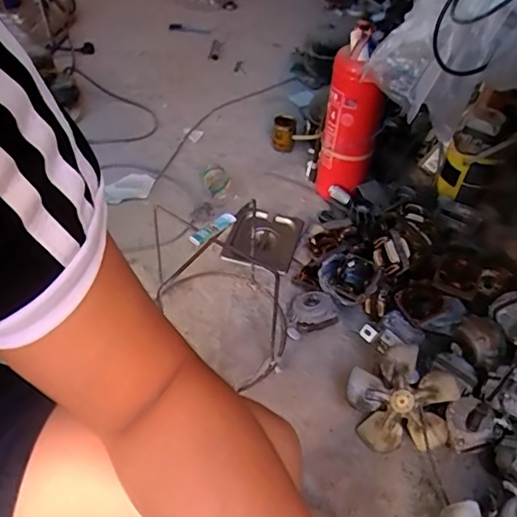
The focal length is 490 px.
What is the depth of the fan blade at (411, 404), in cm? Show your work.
Endpoints: (346, 392), (461, 392)
True size ≈ 19.6 cm
Size in the image = 461 - 346 = 115 px
Depth = focal length * true size / size in the image = 490 * 19.6 / 115 = 83.5 cm
